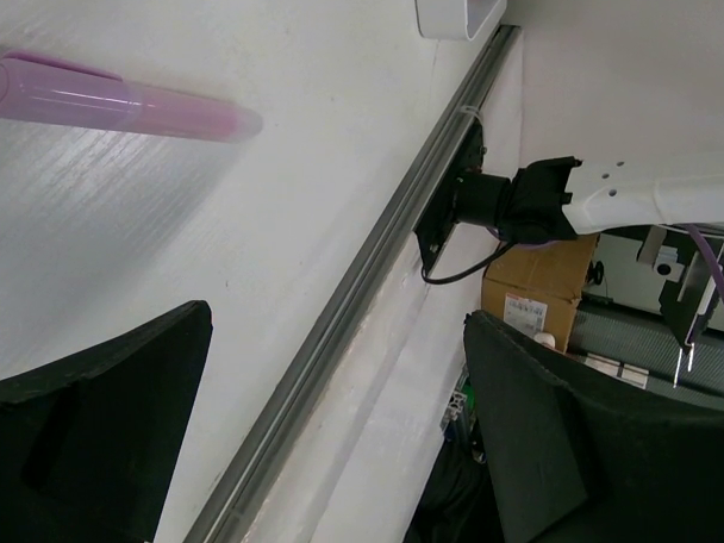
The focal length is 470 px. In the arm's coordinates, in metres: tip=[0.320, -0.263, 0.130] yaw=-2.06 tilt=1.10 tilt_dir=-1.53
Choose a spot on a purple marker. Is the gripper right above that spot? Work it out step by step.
Purple marker: at (29, 86)
Where the gripper would land: (112, 245)
Offset right in the picture ≈ -0.025 m
Offset up in the picture ≈ 0.067 m
Picture right, in the arm's axes = (cos(yaw), sin(yaw)) = (cos(-2.06), sin(-2.06)) = (-0.470, -0.883)
Picture up, in the arm's axes = (-sin(yaw), cos(yaw)) = (0.883, -0.470)
Move = offset right × picture right + offset up × picture up = -0.025 × (-0.470, -0.883) + 0.067 × (0.883, -0.470) = (0.071, -0.009) m
Goal = tip + move = (0.320, -0.263) + (0.071, -0.009) = (0.391, -0.272) m
Length of the move = √(0.071² + (-0.009)²) = 0.072 m
Lined up (within 0.02 m)? 0.072 ≥ 0.02, so no
